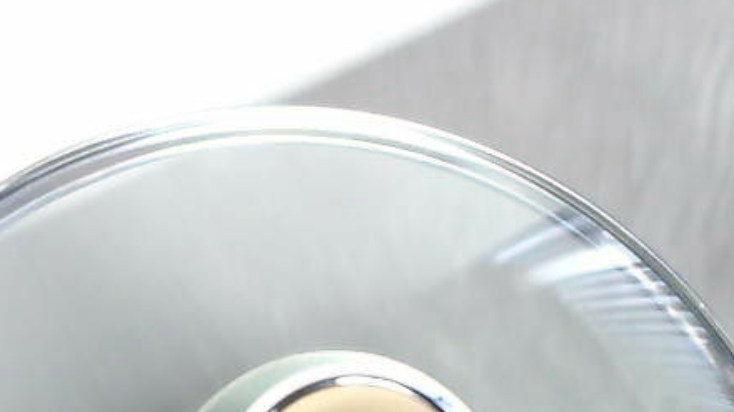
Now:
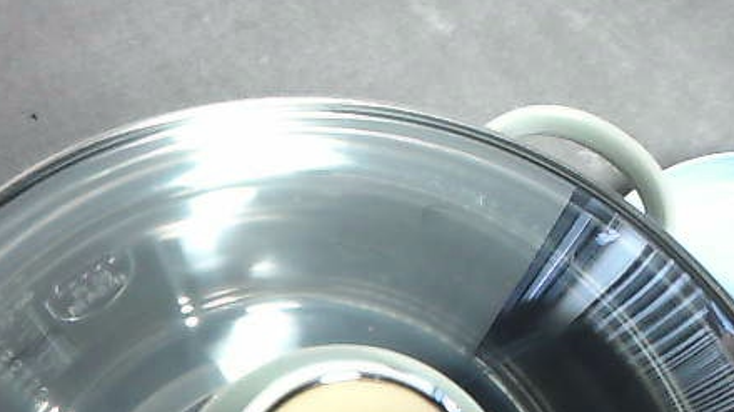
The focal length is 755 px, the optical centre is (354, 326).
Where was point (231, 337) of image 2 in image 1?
out of view
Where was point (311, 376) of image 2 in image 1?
moved
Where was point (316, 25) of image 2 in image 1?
hidden
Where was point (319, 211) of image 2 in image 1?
out of view
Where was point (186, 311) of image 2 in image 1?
out of view
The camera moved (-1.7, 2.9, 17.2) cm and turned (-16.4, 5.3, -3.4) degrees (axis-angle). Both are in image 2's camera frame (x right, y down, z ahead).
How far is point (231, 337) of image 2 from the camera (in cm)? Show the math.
Match in image 1: out of view, so can't triangulate
Depth ~ 19.4 cm
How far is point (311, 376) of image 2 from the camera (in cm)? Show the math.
Match in image 1: it moved, so can't triangulate
Depth ~ 11.7 cm
